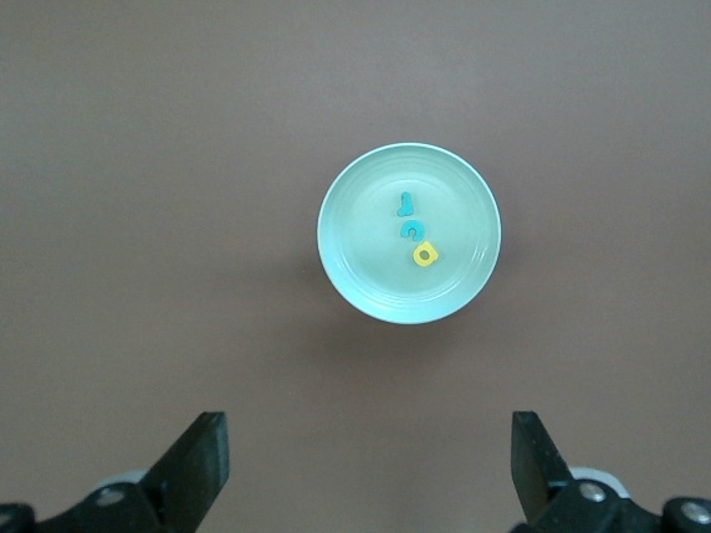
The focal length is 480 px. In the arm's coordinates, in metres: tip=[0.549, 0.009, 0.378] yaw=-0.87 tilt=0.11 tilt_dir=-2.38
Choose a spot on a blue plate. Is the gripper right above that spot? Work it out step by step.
Blue plate: pixel (368, 240)
Going straight down, the gripper lands at: (389, 229)
Offset right in the image ~ -0.025 m
Offset up in the image ~ -0.012 m
Image right, in the arm's axes = (cos(yaw), sin(yaw)) = (cos(-0.87), sin(-0.87)) = (0.645, -0.764)
Image up, in the arm's axes = (-sin(yaw), cos(yaw)) = (0.764, 0.645)
Move = offset right * image right + offset up * image up = -0.025 * (0.645, -0.764) + (-0.012) * (0.764, 0.645) = (-0.025, 0.011) m
Goal = tip + move = (0.549, 0.009) + (-0.025, 0.011) = (0.524, 0.020) m
Distance to move = sqrt((-0.025)**2 + 0.011**2) = 0.027 m
Lined up (within 0.02 m)? 0.027 >= 0.02, so no
